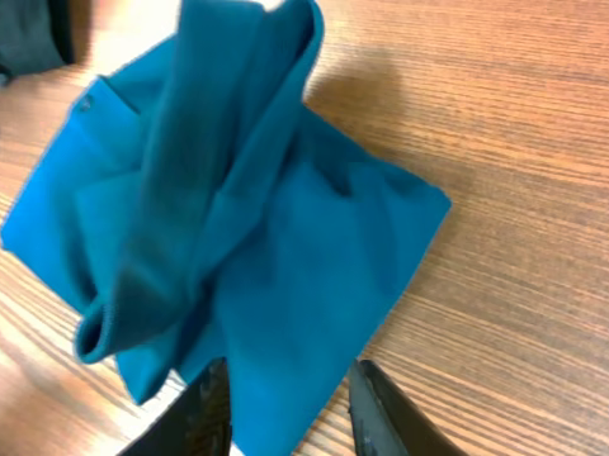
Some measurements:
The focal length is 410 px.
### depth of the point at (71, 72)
I'd say 0.363 m.

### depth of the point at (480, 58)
I'd say 0.232 m.

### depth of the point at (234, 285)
I'd say 0.235 m.

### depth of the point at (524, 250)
I'd say 0.218 m.

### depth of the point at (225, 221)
I'd say 0.217 m.

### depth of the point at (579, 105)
I'd say 0.212 m.

